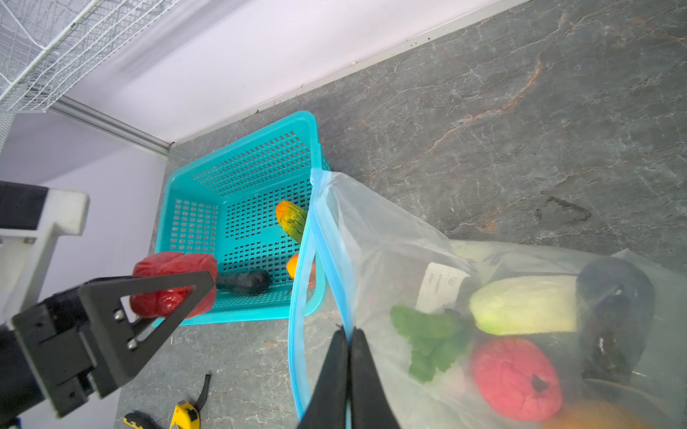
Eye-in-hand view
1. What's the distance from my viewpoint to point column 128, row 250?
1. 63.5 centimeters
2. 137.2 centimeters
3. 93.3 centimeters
1.
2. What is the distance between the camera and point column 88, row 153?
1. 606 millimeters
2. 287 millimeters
1.
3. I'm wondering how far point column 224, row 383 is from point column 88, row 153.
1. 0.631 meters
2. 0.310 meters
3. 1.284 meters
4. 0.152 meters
1.
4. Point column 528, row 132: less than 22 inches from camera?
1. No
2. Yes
2.
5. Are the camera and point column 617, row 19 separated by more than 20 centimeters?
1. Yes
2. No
1.
